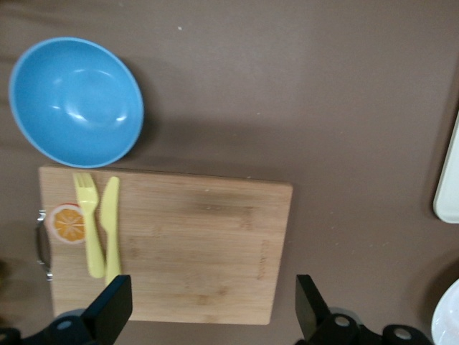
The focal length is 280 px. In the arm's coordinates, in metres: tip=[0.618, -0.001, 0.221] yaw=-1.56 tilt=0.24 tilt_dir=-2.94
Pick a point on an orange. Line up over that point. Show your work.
Orange: at (66, 223)
Where the gripper would land: (216, 168)
Gap right in the image ≈ -0.203 m
Gap up in the image ≈ -0.064 m
Image right, in the arm's axes = (cos(yaw), sin(yaw)) = (cos(-1.56), sin(-1.56)) = (0.011, -1.000)
Image up, in the arm's axes = (-sin(yaw), cos(yaw)) = (1.000, 0.011)
Move = gap right × image right + gap up × image up = -0.203 × (0.011, -1.000) + (-0.064) × (1.000, 0.011) = (-0.066, 0.202) m
Target = tip + move = (0.618, -0.001) + (-0.066, 0.202) = (0.552, 0.201) m
Length of the move = √((-0.066)² + 0.202²) = 0.213 m
Lined up already (within 0.02 m)? 0.213 ≥ 0.02, so no
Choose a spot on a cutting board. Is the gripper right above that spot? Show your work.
Cutting board: at (201, 237)
Where the gripper would land: (216, 168)
Gap right in the image ≈ -0.023 m
Gap up in the image ≈ -0.095 m
Image right, in the arm's axes = (cos(yaw), sin(yaw)) = (cos(-1.56), sin(-1.56)) = (0.011, -1.000)
Image up, in the arm's axes = (-sin(yaw), cos(yaw)) = (1.000, 0.011)
Move = gap right × image right + gap up × image up = -0.023 × (0.011, -1.000) + (-0.095) × (1.000, 0.011) = (-0.095, 0.022) m
Target = tip + move = (0.618, -0.001) + (-0.095, 0.022) = (0.523, 0.021) m
Length of the move = √((-0.095)² + 0.022²) = 0.098 m
Lined up (within 0.02 m)? 0.098 ≥ 0.02, so no
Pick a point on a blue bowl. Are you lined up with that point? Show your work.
Blue bowl: at (75, 97)
Where the gripper would land: (216, 168)
Gap right in the image ≈ -0.162 m
Gap up in the image ≈ 0.097 m
Image right, in the arm's axes = (cos(yaw), sin(yaw)) = (cos(-1.56), sin(-1.56)) = (0.011, -1.000)
Image up, in the arm's axes = (-sin(yaw), cos(yaw)) = (1.000, 0.011)
Move = gap right × image right + gap up × image up = -0.162 × (0.011, -1.000) + 0.097 × (1.000, 0.011) = (0.095, 0.163) m
Target = tip + move = (0.618, -0.001) + (0.095, 0.163) = (0.713, 0.162) m
Length of the move = √(0.095² + 0.163²) = 0.189 m
Lined up (within 0.02 m)? 0.189 ≥ 0.02, so no
